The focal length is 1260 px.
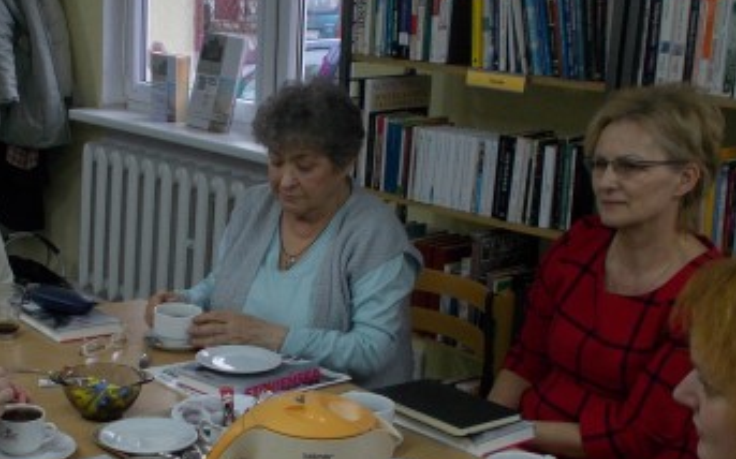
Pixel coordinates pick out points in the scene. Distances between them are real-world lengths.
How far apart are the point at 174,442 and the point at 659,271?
39.1 inches

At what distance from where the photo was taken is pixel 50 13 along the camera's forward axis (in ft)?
16.0

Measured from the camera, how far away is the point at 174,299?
276 cm

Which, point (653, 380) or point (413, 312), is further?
point (413, 312)

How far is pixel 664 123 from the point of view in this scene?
93.5 inches

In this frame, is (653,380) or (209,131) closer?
(653,380)

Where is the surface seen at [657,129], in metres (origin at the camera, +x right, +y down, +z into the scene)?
(0.52, -0.18, 2.37)

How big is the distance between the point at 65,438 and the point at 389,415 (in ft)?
1.69

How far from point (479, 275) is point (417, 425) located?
134cm

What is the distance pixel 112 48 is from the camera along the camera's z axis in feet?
16.0

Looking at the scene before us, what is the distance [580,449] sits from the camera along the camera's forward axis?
88.9 inches

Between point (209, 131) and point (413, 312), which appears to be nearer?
point (413, 312)

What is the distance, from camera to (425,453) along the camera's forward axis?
2.01 m

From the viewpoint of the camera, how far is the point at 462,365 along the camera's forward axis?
3681 millimetres

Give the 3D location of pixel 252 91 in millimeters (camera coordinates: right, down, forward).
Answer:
(-411, -485, 4465)

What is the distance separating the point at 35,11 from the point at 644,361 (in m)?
3.17

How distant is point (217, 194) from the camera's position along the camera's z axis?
4.30 m

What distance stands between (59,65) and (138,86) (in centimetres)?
32

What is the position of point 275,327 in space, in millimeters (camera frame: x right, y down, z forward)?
(-183, 193, 2480)

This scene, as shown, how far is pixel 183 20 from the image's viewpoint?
4830 mm

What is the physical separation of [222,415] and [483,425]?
428 millimetres

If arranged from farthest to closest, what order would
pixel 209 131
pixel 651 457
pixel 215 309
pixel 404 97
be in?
pixel 209 131 → pixel 404 97 → pixel 215 309 → pixel 651 457

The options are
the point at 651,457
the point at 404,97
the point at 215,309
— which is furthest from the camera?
the point at 404,97
